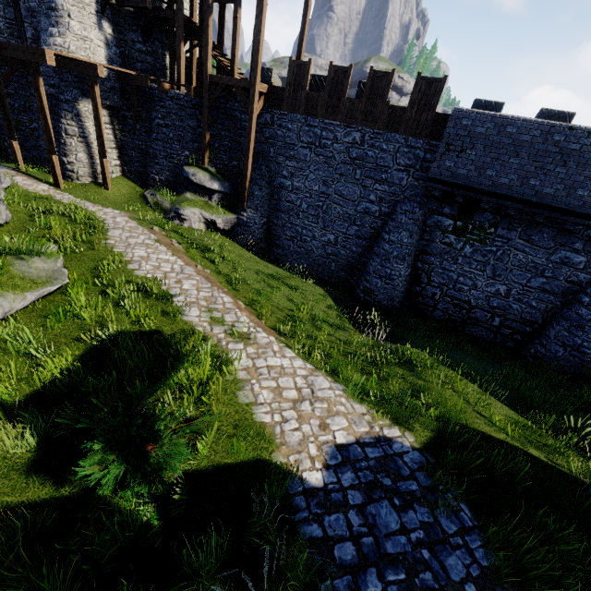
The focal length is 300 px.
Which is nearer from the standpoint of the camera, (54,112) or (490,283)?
(490,283)

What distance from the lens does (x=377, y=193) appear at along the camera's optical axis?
1436cm

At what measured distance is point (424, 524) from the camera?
14.8 ft

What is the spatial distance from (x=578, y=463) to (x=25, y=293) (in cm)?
1278

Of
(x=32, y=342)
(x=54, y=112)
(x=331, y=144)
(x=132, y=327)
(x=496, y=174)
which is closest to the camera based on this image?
(x=32, y=342)

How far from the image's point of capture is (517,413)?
7793 mm

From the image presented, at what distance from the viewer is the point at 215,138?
1683 centimetres

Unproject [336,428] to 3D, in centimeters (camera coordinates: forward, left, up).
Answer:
(571, -79, -256)

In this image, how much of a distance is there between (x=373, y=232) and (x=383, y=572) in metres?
13.5

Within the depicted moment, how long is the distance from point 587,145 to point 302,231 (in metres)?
11.9

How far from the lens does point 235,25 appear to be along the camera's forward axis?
50.4ft

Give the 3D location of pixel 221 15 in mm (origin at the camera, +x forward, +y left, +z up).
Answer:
(17016, 4280, 16138)

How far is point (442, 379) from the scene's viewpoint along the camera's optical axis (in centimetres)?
834

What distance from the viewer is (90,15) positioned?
49.8 feet

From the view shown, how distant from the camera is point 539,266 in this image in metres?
12.4

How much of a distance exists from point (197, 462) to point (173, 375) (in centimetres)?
188

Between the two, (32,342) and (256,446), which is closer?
(256,446)

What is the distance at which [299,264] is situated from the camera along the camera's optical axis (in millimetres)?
17891

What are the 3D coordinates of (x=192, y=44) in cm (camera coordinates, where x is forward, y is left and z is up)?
(1856, 647, 1575)

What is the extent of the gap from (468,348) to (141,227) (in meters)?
15.1

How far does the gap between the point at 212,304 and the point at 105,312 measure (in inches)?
103

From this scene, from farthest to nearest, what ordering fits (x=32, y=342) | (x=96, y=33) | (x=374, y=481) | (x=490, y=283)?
(x=96, y=33)
(x=490, y=283)
(x=32, y=342)
(x=374, y=481)

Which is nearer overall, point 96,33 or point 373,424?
point 373,424
